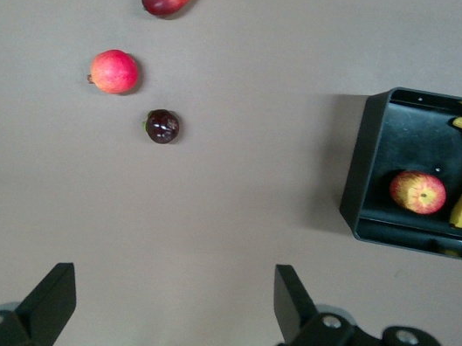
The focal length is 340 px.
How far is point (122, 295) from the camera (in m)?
0.698
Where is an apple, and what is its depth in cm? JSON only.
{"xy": [417, 193], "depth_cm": 54.9}
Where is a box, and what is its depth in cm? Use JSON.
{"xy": [367, 159], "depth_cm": 53.5}
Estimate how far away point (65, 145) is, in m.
0.660
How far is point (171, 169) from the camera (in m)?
0.648
